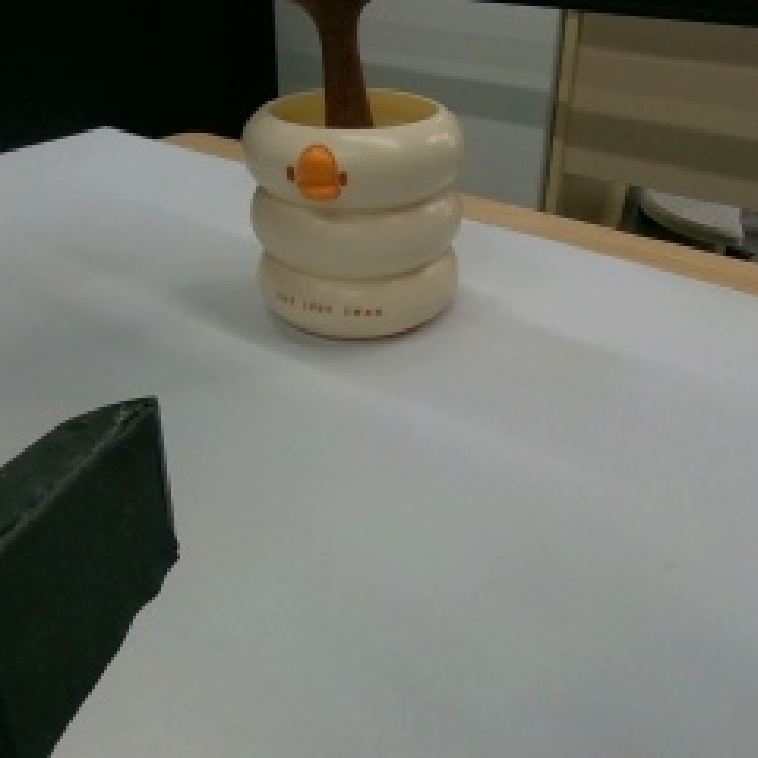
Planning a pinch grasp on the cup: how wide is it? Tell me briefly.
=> 9.7 cm
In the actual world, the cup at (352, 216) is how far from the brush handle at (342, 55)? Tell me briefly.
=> Around 7.3 cm.
